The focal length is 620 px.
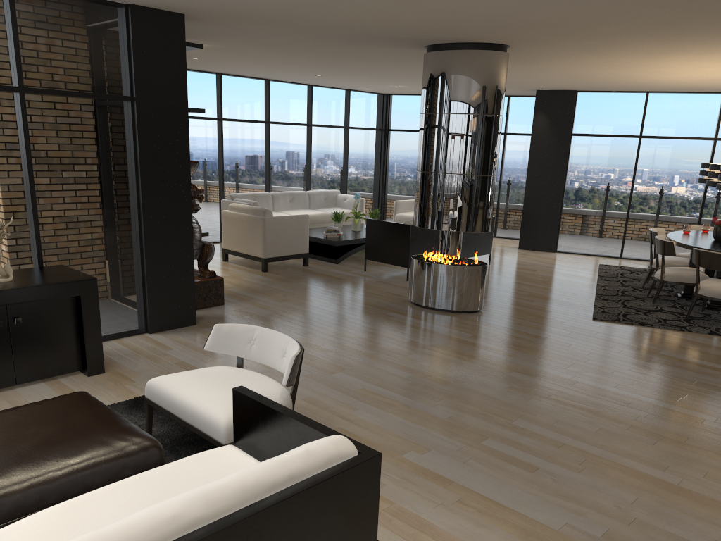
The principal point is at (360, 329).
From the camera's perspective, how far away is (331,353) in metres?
5.39

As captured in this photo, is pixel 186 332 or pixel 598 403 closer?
pixel 598 403

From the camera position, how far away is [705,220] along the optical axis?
10.2 meters

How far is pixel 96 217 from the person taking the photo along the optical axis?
521 cm

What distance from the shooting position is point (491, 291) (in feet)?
26.2

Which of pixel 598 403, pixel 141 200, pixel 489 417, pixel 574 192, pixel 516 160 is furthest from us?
pixel 516 160

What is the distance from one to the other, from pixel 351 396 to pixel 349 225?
680 centimetres

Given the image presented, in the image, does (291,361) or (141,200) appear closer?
(291,361)

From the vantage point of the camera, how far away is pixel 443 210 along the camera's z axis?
6589 millimetres

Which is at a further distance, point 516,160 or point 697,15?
point 516,160

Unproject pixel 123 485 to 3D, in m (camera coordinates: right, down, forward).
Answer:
(-0.87, 0.57, 2.29)

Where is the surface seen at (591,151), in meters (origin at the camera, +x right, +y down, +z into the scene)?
(3.94, -3.06, 10.62)

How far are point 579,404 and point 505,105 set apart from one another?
9071mm

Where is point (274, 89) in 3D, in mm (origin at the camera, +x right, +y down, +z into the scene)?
(-1512, -4222, 10894)

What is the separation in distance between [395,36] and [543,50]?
5.27 feet

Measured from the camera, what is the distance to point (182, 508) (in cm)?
168

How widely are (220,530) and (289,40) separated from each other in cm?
592

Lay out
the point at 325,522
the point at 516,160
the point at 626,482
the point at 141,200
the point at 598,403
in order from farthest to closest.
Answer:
the point at 516,160 → the point at 141,200 → the point at 598,403 → the point at 626,482 → the point at 325,522

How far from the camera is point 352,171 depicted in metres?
12.7

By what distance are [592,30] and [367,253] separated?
4256 mm

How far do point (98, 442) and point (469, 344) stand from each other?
149 inches

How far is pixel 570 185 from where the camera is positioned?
35.7ft

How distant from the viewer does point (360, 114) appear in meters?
12.5
